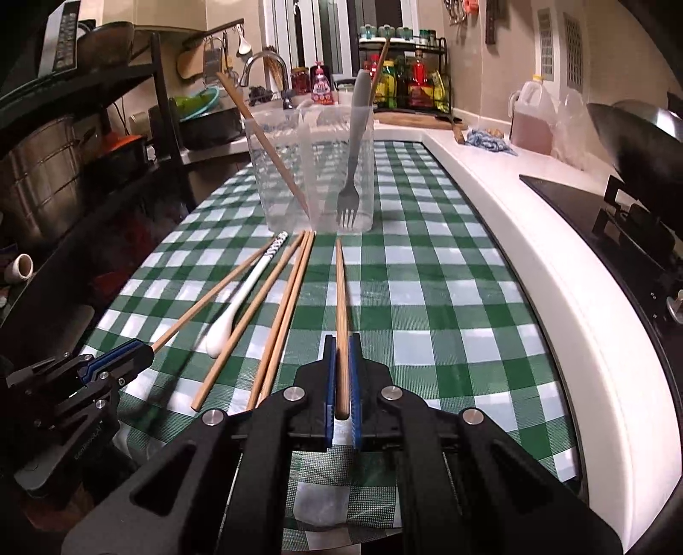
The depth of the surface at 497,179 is 32.1 cm.
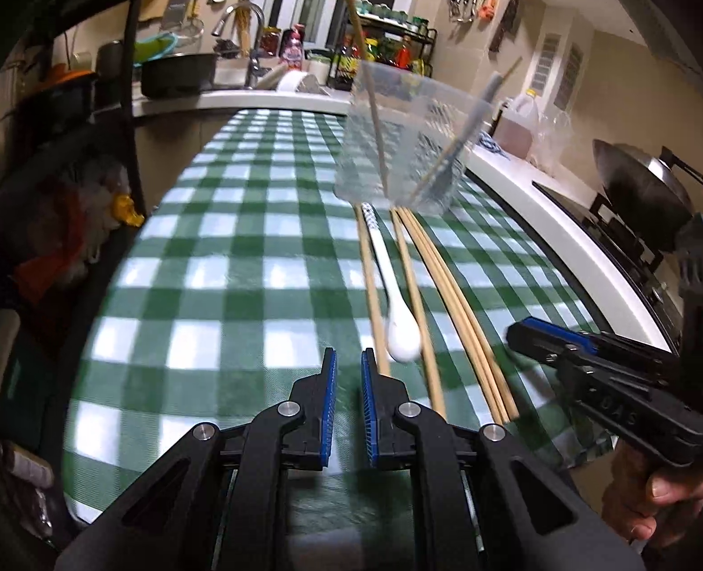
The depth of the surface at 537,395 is 15.8 cm.
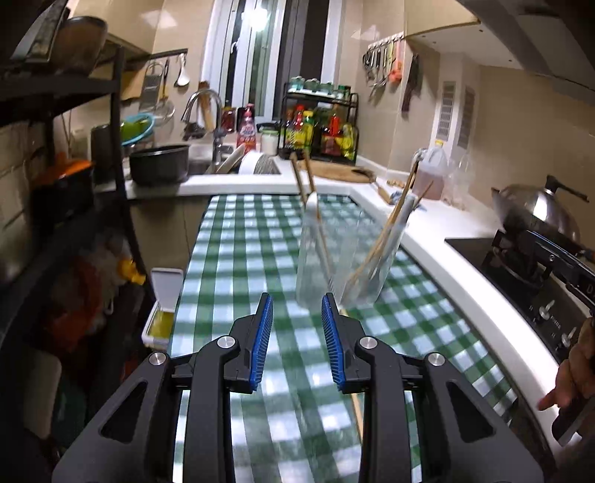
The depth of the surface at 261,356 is 8.1 cm.
